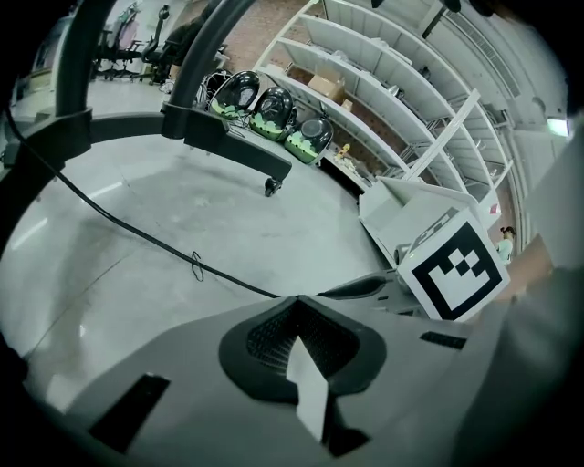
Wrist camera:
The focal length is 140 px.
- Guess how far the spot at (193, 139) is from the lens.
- 0.211 m
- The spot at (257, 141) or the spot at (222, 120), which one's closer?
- the spot at (222, 120)
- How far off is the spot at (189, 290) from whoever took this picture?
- 0.144 m
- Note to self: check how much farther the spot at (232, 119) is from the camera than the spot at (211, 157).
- 0.506 m
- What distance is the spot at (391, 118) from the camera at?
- 1.132 m
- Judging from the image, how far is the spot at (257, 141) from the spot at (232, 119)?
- 0.400 m
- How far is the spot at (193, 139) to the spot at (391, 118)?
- 1.991 m
